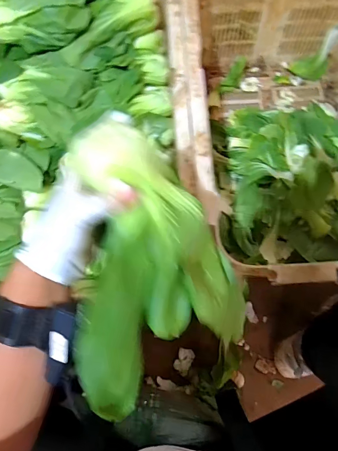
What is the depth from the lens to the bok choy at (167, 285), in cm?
29.4
